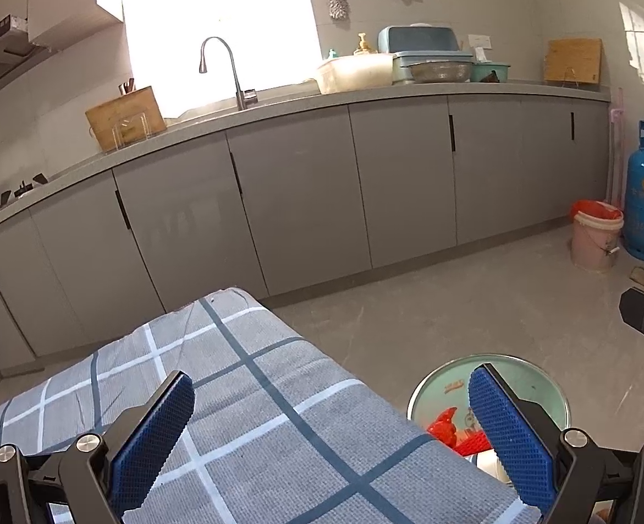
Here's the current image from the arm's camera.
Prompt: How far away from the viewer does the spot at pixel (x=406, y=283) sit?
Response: I'd estimate 136.4cm.

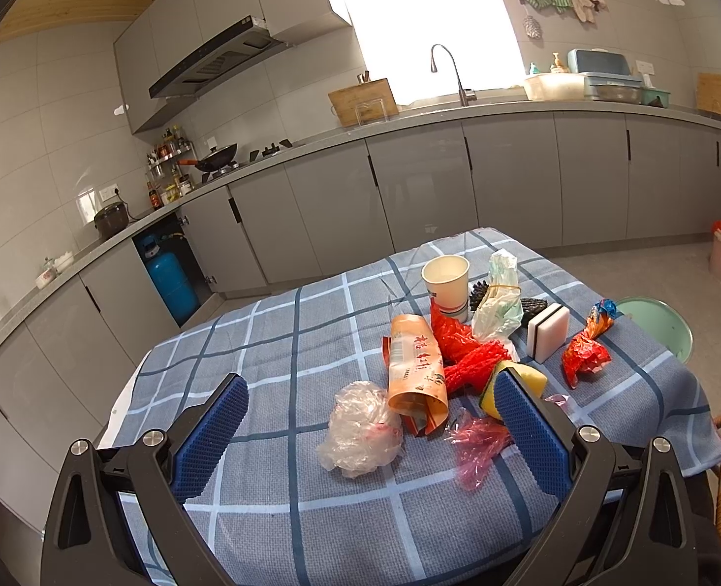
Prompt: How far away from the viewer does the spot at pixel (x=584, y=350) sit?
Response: I'd estimate 26.0cm.

